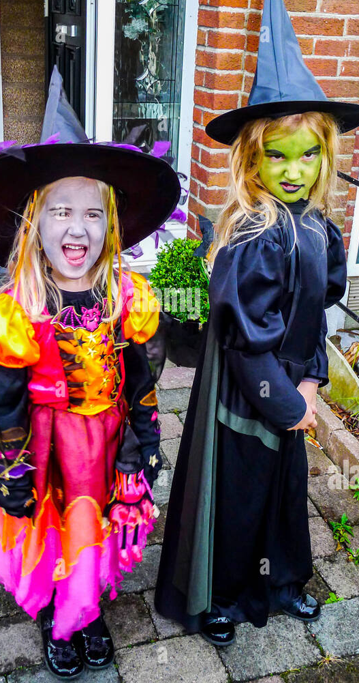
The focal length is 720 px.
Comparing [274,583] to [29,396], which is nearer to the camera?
[29,396]

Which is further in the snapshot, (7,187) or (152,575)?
(152,575)

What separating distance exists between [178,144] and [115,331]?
9.39 ft

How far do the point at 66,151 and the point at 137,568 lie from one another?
1548mm

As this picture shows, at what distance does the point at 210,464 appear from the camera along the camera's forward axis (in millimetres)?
2146

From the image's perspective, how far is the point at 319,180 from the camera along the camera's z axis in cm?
208

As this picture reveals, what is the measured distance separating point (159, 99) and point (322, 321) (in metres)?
2.86

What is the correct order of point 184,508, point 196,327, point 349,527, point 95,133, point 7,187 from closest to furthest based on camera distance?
point 7,187, point 184,508, point 349,527, point 196,327, point 95,133

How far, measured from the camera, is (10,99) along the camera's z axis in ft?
22.4

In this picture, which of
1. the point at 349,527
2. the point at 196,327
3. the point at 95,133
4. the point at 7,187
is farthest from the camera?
the point at 95,133

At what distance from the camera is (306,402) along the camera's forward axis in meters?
2.09

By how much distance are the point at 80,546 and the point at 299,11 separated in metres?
2.98

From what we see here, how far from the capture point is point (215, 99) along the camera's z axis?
4009 millimetres

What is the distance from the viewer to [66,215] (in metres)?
1.86

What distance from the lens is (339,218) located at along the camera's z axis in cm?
421

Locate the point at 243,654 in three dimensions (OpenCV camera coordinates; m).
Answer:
(0.20, 0.98, 2.28)

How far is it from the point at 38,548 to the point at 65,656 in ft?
1.15

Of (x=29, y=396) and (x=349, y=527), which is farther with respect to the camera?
(x=349, y=527)

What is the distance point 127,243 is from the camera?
218 centimetres

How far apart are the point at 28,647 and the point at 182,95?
134 inches

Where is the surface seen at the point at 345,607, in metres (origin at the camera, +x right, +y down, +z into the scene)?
(0.57, 0.91, 2.49)

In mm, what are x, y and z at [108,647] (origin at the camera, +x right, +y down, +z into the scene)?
(-217, 934, 2204)

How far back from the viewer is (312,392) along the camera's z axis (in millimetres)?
2226
